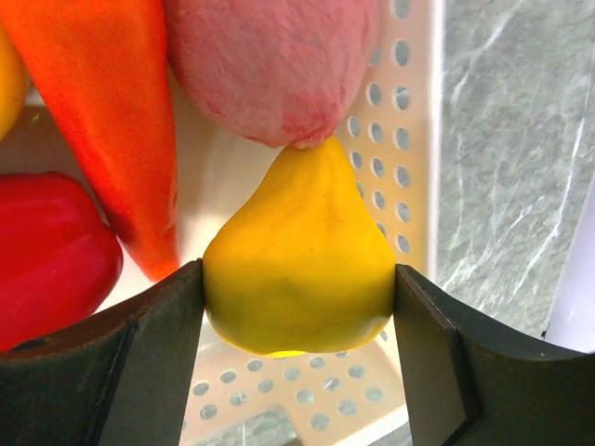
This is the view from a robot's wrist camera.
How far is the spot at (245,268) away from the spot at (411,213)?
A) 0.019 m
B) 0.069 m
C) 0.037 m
B)
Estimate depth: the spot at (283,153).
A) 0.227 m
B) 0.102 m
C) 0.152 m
C)
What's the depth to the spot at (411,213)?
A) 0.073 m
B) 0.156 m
B)
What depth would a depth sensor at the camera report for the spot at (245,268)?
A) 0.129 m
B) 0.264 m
A)
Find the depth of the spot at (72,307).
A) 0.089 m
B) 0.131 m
B)
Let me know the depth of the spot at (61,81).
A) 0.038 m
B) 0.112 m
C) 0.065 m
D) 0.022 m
B)
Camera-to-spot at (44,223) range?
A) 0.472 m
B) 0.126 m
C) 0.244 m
B)
